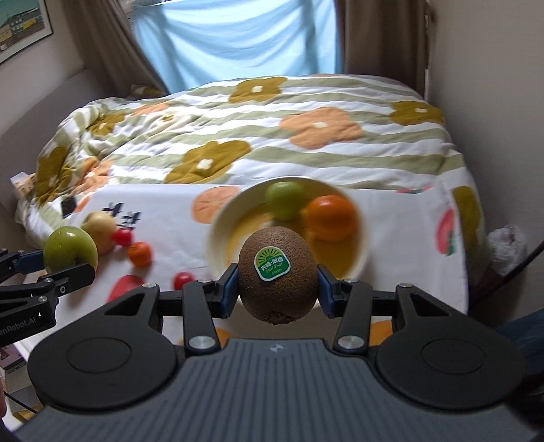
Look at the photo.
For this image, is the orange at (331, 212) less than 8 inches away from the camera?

nope

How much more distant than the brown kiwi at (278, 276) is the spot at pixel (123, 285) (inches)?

7.8 inches behind.

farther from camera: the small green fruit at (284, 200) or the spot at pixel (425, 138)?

The spot at pixel (425, 138) sits farther back.

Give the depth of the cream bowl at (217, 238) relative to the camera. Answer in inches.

12.7 inches, roughly.

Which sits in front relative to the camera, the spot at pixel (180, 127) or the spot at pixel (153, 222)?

The spot at pixel (153, 222), it seems.

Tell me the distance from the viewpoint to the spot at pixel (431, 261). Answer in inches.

10.8 inches or so.

